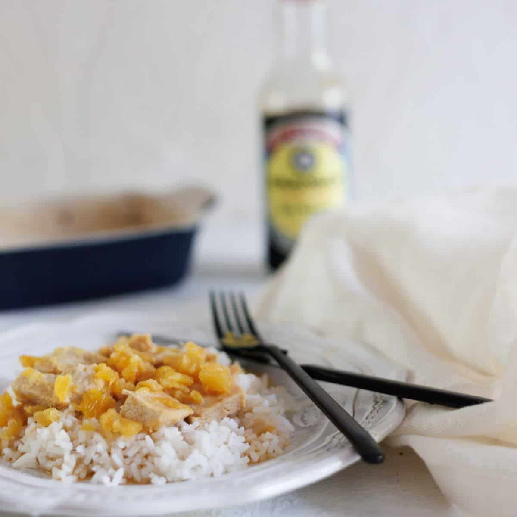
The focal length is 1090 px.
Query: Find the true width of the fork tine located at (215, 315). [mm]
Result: 3 mm
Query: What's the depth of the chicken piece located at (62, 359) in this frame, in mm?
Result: 564 mm
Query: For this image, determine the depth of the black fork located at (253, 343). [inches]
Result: 25.3 in
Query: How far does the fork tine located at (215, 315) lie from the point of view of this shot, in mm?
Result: 694 mm
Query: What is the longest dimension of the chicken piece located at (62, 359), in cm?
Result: 4.2 cm
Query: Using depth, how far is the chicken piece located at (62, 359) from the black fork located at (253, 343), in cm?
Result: 12.6 cm
